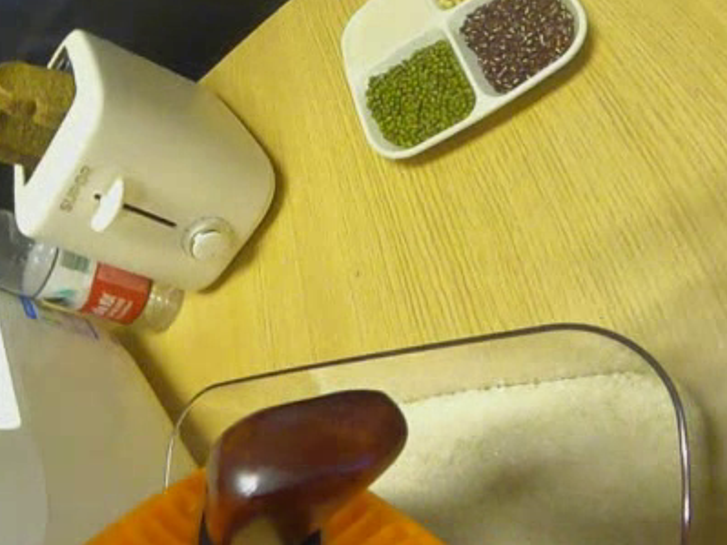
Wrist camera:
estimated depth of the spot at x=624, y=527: 21 cm
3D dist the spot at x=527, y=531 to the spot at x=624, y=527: 4 cm
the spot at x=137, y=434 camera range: 32 cm
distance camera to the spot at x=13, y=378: 28 cm
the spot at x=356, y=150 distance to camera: 39 cm
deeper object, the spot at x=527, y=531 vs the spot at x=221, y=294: The spot at x=221, y=294
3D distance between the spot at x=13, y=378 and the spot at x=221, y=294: 19 cm
